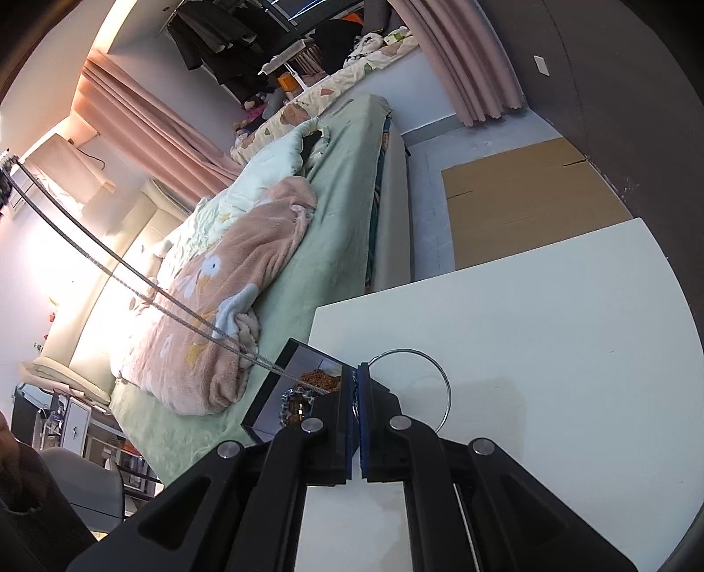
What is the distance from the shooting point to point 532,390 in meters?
0.17

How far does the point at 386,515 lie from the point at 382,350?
17.0cm

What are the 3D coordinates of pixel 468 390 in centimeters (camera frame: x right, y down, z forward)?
(10.0, 7.6, 20.8)

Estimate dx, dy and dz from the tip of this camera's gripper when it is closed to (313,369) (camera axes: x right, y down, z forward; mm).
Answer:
(-42, 37, 155)

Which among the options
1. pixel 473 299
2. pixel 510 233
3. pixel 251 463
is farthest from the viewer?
pixel 510 233

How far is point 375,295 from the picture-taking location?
33.3cm

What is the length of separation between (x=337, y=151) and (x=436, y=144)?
89.2cm

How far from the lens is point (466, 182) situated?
1.01m

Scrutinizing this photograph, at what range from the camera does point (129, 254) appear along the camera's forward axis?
1648 mm

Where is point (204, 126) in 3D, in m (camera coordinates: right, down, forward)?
(-1.159, -1.384, 1.564)

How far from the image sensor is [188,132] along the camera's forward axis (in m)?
1.42

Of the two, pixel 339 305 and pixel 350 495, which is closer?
pixel 350 495

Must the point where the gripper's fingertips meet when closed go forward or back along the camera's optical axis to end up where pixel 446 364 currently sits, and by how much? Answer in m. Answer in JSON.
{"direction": "forward", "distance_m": 0.104}

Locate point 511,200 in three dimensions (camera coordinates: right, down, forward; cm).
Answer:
(59.2, -37.3, 82.5)

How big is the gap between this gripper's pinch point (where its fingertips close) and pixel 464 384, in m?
0.13

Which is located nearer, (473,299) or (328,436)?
(328,436)

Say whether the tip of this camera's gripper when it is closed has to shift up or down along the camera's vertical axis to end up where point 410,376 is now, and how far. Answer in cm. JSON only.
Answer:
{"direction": "down", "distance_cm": 3.5}

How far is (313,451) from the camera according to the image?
0.07 metres

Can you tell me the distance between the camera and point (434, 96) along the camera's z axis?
1178mm

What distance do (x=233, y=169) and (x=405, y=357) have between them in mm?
2025

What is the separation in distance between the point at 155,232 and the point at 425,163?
2212mm

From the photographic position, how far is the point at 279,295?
0.48 m

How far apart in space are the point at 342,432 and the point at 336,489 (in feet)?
0.65

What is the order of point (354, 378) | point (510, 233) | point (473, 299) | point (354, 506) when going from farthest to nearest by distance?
point (510, 233)
point (473, 299)
point (354, 506)
point (354, 378)

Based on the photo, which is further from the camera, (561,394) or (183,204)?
(183,204)

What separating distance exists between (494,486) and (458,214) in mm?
1054

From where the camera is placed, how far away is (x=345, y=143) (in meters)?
0.79
